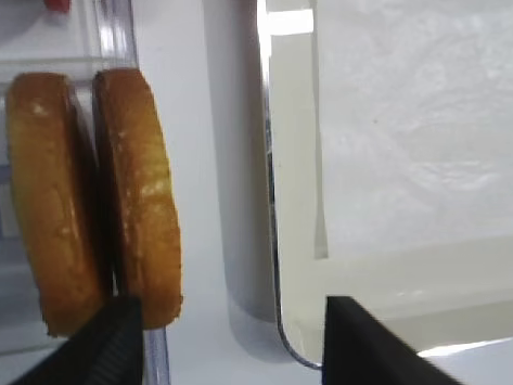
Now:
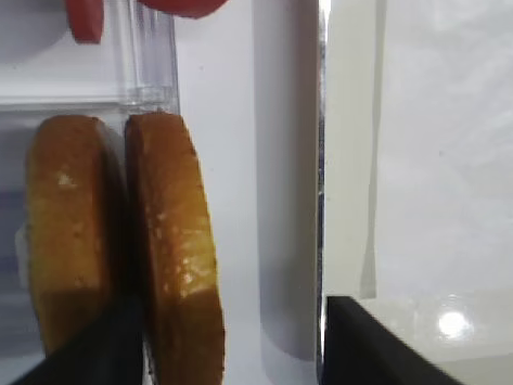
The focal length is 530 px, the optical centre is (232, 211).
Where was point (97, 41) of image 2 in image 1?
[65, 13]
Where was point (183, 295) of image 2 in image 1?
[143, 196]
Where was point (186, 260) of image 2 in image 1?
[144, 167]
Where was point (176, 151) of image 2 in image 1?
[133, 87]
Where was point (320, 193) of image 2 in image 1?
[268, 152]
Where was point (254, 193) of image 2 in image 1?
[213, 162]
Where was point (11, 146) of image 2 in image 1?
out of view
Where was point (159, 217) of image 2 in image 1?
[120, 135]
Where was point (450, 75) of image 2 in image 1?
[377, 51]
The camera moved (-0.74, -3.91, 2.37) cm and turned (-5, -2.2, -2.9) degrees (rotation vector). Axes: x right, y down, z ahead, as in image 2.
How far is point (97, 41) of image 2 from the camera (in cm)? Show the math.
In image 1: (65, 13)
Lens distortion: small
With the camera's turn undone = (65, 13) rotated by (5, 2.2, 2.9) degrees = (93, -47)
Shift in y = -47 - 41 = -88 px
Pixels from centre = -47 - 211 = -258 px
Depth = (focal length * move down - pixels from centre * move ahead) / shift = (530 * (-3.91) - (-258) * 2.37) / (-88) = (-2072.3 - (-611.46)) / (-88) = -1460.84 / (-88) = 16.6 cm
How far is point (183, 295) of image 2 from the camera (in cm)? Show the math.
In image 1: (143, 196)
Lens distortion: small
With the camera's turn undone = (143, 196) rotated by (5, 2.2, 2.9) degrees = (165, 146)
Shift in y = 146 - 295 = -149 px
Pixels from centre = 146 - 211 = -65 px
Depth = (focal length * move down - pixels from centre * move ahead) / shift = (530 * (-3.91) - (-65) * 2.37) / (-149) = (-2072.3 - (-154.05)) / (-149) = -1918.25 / (-149) = 12.9 cm
